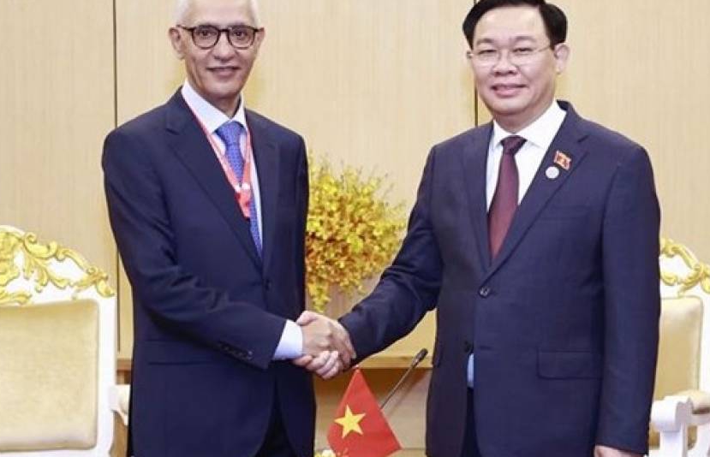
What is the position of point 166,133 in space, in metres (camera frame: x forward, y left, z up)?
(3.20, 0.38, 0.19)

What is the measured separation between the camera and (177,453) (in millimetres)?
3107

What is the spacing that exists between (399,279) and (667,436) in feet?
3.50

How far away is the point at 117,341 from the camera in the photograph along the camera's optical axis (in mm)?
5213

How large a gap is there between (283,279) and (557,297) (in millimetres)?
568

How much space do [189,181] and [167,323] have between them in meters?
0.29

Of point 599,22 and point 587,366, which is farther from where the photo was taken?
point 599,22

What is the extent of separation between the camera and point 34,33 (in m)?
5.37

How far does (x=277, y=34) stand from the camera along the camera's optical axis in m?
5.39

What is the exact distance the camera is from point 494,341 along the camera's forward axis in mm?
3012

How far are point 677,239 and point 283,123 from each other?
4.63ft

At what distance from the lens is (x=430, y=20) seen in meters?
5.40

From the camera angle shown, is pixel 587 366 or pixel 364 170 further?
pixel 364 170

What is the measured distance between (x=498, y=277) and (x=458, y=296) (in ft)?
0.34

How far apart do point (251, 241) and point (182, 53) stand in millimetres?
428

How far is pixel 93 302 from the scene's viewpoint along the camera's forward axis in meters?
4.68

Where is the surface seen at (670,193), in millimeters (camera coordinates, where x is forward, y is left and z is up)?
(5442, -1082, 119)

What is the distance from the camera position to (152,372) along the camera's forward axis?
3139mm

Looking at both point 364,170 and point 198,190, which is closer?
point 198,190

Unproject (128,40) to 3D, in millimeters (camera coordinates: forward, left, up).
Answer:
(5369, 761, 633)

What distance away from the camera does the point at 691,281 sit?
4830 mm
